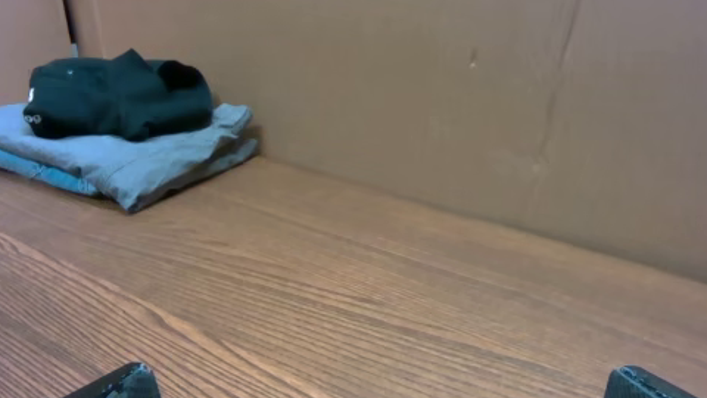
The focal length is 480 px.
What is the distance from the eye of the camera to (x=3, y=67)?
3.046 feet

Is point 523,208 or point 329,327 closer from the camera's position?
point 329,327

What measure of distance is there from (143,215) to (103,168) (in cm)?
7.0

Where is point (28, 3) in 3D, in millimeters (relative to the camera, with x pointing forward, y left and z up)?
(930, 603, 363)

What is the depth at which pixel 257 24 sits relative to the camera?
2.347 feet

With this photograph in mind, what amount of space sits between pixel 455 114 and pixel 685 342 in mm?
355

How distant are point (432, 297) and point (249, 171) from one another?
393mm

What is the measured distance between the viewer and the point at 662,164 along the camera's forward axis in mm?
515

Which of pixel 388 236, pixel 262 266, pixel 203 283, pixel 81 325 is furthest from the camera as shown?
pixel 388 236

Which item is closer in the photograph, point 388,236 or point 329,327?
point 329,327

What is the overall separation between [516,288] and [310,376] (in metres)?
0.248

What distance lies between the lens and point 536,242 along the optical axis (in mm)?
592

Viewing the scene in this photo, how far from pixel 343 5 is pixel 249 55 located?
186mm

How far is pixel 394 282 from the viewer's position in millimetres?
483

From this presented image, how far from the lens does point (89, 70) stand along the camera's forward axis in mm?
685

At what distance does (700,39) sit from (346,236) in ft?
1.383

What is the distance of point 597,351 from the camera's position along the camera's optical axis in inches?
15.81

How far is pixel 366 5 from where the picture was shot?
2.022 ft

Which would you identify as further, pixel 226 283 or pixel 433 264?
pixel 433 264

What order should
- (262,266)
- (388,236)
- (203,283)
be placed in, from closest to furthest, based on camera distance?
(203,283), (262,266), (388,236)

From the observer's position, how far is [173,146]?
0.639 meters

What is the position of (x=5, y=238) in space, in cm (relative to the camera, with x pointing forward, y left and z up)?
(50.9, 35.9, -4.1)

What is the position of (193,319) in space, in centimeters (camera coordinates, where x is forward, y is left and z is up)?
(40.7, 13.4, -10.2)
